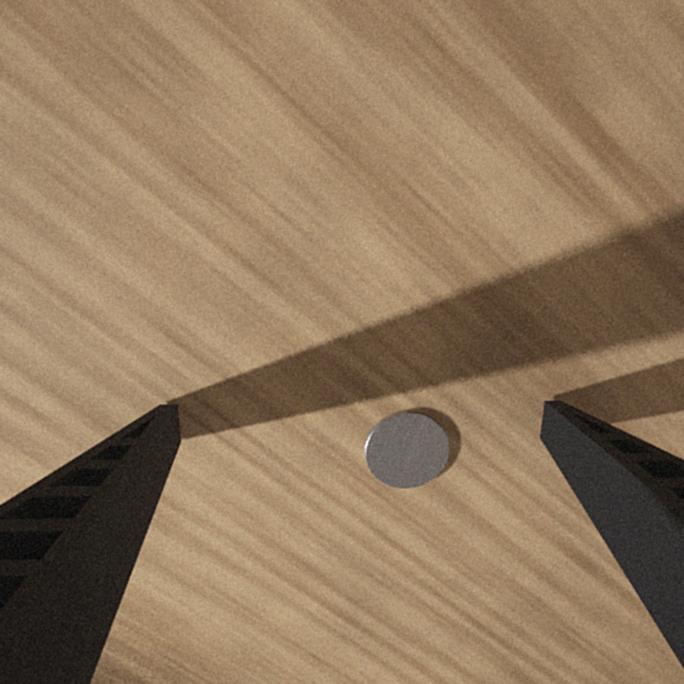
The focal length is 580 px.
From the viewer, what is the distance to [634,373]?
0.526 ft

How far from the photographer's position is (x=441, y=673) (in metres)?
0.192

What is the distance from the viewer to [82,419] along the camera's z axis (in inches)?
6.18

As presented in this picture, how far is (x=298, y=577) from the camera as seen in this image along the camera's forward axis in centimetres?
17.7

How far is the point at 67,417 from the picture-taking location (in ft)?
0.513

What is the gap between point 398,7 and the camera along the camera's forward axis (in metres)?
0.129

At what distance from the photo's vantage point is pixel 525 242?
0.483ft

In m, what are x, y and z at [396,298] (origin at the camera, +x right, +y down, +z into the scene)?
(0.014, -0.011, 0.150)

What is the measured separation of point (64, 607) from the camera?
8.6cm

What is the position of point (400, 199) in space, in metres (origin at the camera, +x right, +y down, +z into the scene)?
(0.014, -0.035, 0.142)

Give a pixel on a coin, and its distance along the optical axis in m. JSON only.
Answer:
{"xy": [407, 450], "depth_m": 0.162}

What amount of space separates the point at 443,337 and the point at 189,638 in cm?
12.4
